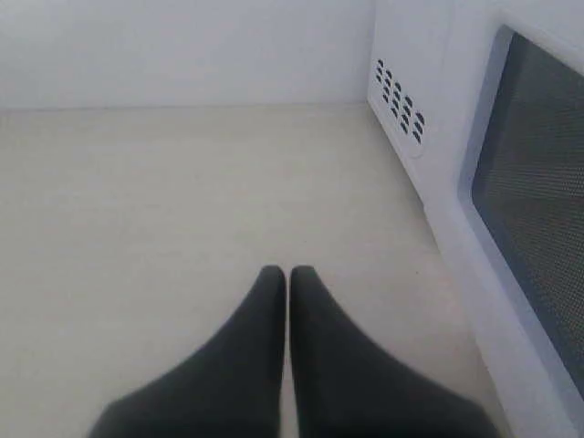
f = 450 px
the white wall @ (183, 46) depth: 24 inches
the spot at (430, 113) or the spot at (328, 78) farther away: the spot at (328, 78)
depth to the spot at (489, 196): 13 inches
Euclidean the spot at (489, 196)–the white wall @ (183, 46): 18 inches
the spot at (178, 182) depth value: 20 inches
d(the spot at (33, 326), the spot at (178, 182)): 8 inches
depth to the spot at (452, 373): 12 inches
